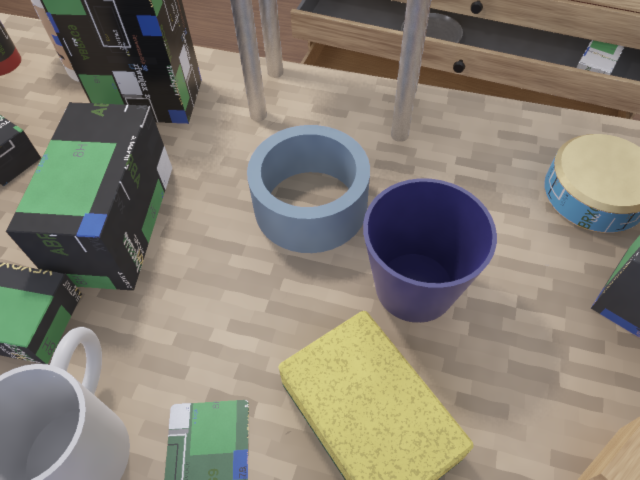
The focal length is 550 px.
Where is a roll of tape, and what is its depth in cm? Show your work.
Position in the image: (306, 158)
Edges: (308, 125), (308, 252)
Span in the image = 252 - 125 = 127 px
Actual span: about 10.7 cm
Depth = focal length * actual span / span in the image = 550 * 10.7 / 127 = 46.3 cm
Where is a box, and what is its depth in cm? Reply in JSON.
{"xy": [95, 196], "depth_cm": 38.8}
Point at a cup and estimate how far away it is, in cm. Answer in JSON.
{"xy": [426, 246], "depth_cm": 43.1}
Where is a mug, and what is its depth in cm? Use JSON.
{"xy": [53, 420], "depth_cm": 37.3}
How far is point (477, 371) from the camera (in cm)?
39.0
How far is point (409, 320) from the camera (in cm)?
40.9
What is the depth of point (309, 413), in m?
0.34
